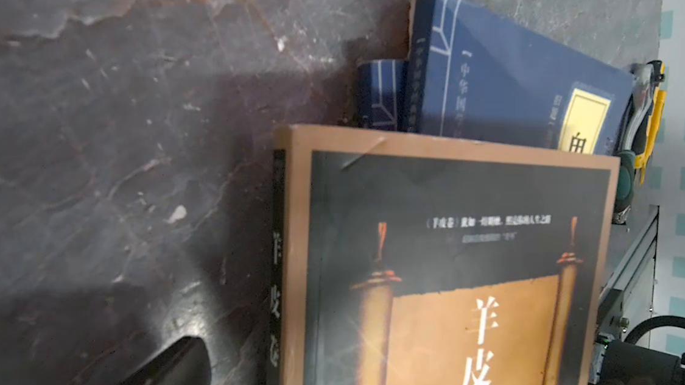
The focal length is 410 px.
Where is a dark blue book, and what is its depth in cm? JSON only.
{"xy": [380, 75], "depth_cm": 13.2}
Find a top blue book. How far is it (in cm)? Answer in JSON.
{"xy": [502, 86], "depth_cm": 15.0}
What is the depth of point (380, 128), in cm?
13.6
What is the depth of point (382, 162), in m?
0.110
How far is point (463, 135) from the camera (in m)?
0.142
